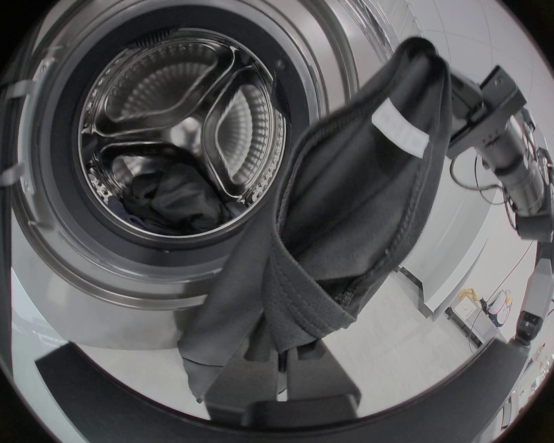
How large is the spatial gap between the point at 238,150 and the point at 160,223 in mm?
302

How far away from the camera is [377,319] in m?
0.756

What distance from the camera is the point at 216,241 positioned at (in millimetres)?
254

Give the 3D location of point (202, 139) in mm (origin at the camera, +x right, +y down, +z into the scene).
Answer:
(-189, -207, 337)

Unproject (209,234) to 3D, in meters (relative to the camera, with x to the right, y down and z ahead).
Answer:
(-0.117, 0.023, 0.257)

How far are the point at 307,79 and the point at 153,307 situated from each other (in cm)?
37.6

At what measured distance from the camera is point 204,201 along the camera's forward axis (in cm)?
25.7

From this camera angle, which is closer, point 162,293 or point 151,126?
point 162,293

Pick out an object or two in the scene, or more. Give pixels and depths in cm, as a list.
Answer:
- round steel drum (172, 111): 26.3 cm

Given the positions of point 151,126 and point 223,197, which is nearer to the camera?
point 151,126

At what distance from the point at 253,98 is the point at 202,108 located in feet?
0.498

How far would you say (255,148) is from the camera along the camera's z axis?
1.485 feet

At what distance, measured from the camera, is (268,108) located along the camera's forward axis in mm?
390

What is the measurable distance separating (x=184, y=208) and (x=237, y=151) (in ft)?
0.917

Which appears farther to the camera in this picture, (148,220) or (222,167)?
(222,167)

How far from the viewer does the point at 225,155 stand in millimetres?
405

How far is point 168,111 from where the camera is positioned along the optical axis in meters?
0.259

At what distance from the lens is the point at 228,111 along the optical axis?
34.4 cm
